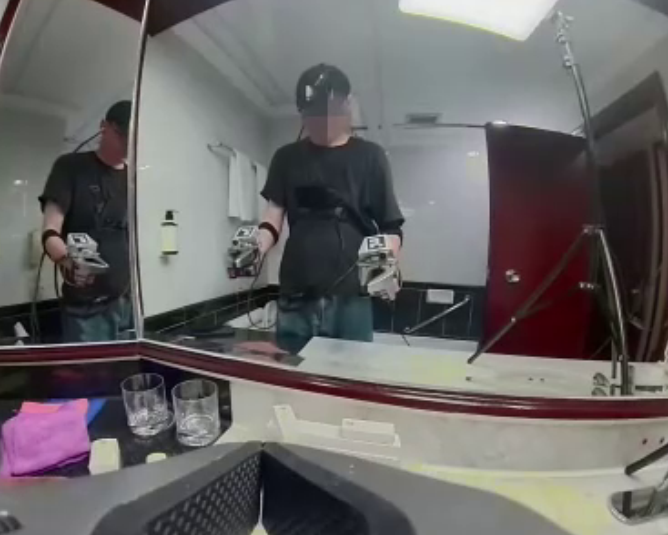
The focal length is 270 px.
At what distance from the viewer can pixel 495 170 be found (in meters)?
1.525

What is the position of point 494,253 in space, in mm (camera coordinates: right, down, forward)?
(917, -91, 1539)

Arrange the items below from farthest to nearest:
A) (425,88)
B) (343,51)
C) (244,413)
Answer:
(425,88) → (343,51) → (244,413)

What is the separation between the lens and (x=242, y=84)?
1.441m

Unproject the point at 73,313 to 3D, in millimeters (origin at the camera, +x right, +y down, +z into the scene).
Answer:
(-1032, 164, 772)

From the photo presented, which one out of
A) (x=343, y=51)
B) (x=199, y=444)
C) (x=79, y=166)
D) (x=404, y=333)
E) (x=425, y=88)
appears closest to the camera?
(x=199, y=444)

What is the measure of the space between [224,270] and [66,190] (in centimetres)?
82.2

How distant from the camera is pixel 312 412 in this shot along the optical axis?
1.291 feet

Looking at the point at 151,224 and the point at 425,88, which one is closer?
the point at 151,224

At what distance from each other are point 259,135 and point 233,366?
1.716 m

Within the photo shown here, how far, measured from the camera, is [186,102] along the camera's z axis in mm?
998

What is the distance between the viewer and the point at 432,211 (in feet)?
7.866

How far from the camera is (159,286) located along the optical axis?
2.836ft

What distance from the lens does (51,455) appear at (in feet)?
0.676

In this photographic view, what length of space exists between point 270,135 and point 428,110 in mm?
1162

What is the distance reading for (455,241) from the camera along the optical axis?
238.6 centimetres

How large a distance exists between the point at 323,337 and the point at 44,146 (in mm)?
2029

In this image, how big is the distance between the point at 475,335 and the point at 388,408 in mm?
2465

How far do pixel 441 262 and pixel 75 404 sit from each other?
2.546 m

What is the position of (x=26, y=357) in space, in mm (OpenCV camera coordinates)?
(-633, 176, 324)

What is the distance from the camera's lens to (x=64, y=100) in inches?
43.19

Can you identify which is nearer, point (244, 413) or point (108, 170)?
point (244, 413)

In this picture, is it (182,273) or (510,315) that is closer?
(182,273)
